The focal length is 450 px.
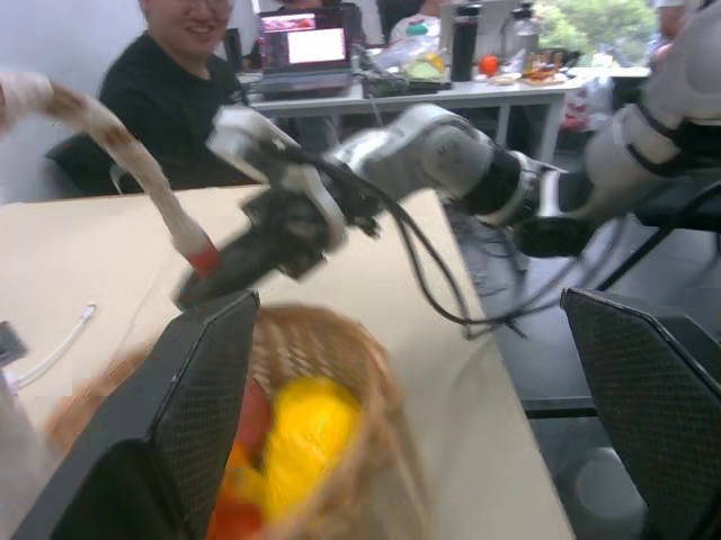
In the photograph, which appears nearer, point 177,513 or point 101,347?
point 177,513

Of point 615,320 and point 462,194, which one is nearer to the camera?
point 615,320

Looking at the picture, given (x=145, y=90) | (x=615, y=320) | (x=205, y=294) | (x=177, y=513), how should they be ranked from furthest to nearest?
(x=145, y=90) > (x=205, y=294) > (x=615, y=320) > (x=177, y=513)

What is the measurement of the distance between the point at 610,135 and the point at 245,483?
13.81 inches

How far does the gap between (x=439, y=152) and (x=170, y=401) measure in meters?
0.302

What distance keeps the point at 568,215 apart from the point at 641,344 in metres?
0.317

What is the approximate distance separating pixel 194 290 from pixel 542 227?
0.275 metres

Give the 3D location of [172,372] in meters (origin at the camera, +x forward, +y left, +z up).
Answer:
(0.064, 0.027, -0.015)

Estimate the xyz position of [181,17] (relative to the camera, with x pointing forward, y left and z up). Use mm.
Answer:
(862, 349, 501)

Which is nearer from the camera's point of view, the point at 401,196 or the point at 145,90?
the point at 401,196

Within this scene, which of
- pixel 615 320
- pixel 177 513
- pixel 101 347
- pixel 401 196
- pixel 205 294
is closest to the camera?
pixel 177 513

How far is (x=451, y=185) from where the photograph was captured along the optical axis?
0.351m

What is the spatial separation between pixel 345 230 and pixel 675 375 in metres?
0.243

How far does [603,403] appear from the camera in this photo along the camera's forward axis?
0.087 m

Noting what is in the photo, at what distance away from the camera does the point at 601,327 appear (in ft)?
0.288

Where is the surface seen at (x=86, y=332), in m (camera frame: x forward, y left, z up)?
(0.492, 0.305, -0.068)

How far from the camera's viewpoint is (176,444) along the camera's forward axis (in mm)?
61

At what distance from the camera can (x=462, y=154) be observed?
0.335 m

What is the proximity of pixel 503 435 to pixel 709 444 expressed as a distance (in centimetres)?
30.9

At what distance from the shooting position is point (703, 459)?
0.203ft

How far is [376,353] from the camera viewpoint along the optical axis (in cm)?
26.1

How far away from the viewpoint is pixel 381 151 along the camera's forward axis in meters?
0.321

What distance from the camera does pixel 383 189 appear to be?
329 millimetres
